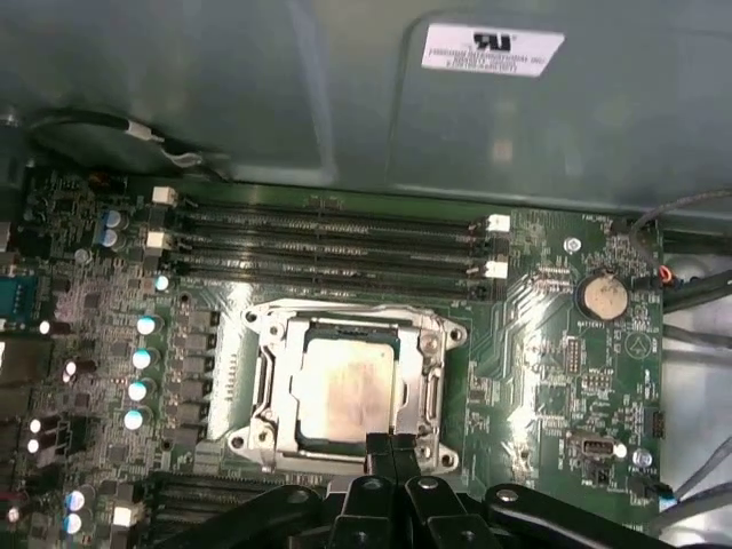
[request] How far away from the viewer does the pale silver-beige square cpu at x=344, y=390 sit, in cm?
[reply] Roughly 19.7 cm from the viewpoint.
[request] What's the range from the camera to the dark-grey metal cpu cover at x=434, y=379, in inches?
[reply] Roughly 7.8 in from the viewpoint.
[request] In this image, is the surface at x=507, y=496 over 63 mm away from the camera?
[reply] yes
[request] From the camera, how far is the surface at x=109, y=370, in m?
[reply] 0.205 m, roughly.
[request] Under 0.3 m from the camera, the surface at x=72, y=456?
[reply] yes
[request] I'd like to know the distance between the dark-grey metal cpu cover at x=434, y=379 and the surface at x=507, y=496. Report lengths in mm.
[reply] About 93 mm apart.
